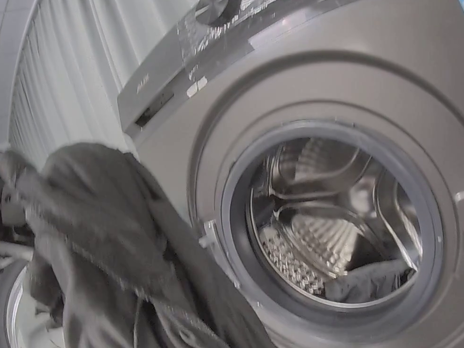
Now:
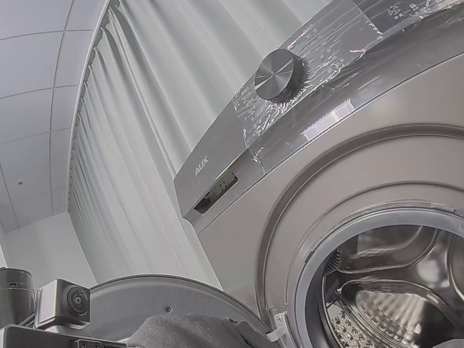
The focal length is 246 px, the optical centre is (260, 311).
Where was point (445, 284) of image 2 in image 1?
[373, 214]
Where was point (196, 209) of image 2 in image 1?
[136, 123]
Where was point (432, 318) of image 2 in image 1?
[363, 249]
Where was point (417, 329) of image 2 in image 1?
[348, 257]
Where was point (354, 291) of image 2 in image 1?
[290, 215]
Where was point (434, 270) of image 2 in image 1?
[364, 201]
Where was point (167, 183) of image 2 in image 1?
[115, 105]
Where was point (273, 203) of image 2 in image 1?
[203, 116]
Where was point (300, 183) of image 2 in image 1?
[228, 99]
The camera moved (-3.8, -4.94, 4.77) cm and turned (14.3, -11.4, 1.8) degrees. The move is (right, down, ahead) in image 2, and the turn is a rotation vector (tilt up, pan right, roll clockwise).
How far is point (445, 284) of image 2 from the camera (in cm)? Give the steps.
Match in image 1: (373, 214)
Lens distortion: too large to triangulate
Depth ≈ 43.1 cm
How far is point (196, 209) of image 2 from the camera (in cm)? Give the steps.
Match in image 1: (136, 123)
Lens distortion: too large to triangulate
Depth ≈ 39.1 cm
